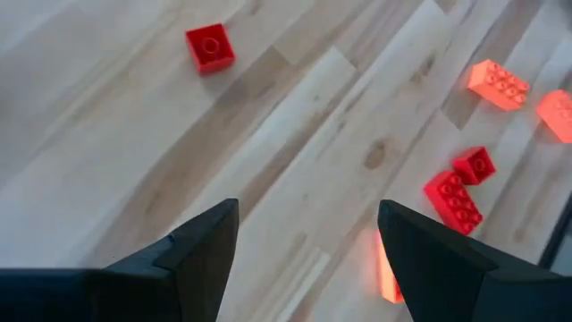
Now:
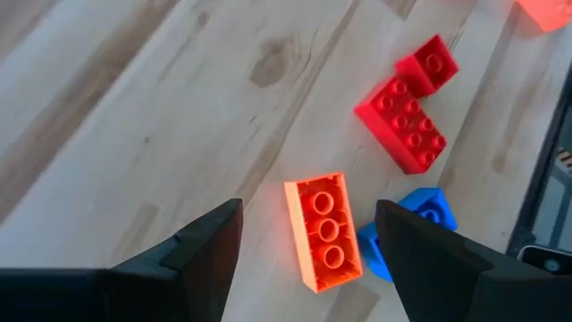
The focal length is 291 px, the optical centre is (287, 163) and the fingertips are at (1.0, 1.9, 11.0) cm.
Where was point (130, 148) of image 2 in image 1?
[296, 200]
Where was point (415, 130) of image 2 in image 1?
[463, 208]
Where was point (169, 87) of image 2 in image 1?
[319, 165]
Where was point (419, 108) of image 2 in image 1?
[467, 194]
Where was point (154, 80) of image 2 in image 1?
[313, 160]
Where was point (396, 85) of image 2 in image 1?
[454, 178]
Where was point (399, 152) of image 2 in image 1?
[450, 221]
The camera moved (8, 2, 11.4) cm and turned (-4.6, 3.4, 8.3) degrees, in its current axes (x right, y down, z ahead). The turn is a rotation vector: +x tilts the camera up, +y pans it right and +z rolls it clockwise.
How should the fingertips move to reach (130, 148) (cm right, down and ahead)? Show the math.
Same point in image 1: (296, 200)
Lens distortion: small
Without the rotation = (296, 200) rotated by (4.6, -3.4, -8.3) degrees = (282, 176)
Parallax in x = 282 - 130 = 152 px
Pixels from centre = 282 - 287 = -5 px
Depth = (focal length * move right - pixels from centre * move ahead) / parallax = (291 * 8 - (-5) * 11.4) / 152 = (2328 - (-57)) / 152 = 2385 / 152 = 15.7 cm
Right of the camera = (x - centre x) * depth / focal length = (130 - 287) * 15.7 / 291 = -8.5 cm
Down from the camera = (y - centre y) * depth / focal length = (148 - 163) * 15.7 / 291 = -0.8 cm
Offset = (right, down, depth) - fingertips = (-8.5, -0.8, 15.7) - (1.0, 1.9, 11.0) = (-9.5, -2.7, 4.7) cm
Would the fingertips close on that exact spot? no
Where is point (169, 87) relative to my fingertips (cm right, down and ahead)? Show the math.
Same point in image 1: (319, 165)
Lens distortion: small
Without the rotation = (319, 165) rotated by (4.6, -3.4, -8.3) degrees = (300, 138)
Parallax in x = 300 - 169 = 131 px
Pixels from centre = 300 - 287 = 13 px
Depth = (focal length * move right - pixels from centre * move ahead) / parallax = (291 * 8 - 13 * 11.4) / 131 = (2328 - 148.2) / 131 = 2179.8 / 131 = 16.6 cm
Right of the camera = (x - centre x) * depth / focal length = (169 - 287) * 16.6 / 291 = -6.7 cm
Down from the camera = (y - centre y) * depth / focal length = (87 - 163) * 16.6 / 291 = -4.3 cm
Offset = (right, down, depth) - fingertips = (-6.7, -4.3, 16.6) - (1.0, 1.9, 11.0) = (-7.7, -6.2, 5.6) cm
Would the fingertips close on that exact spot? no
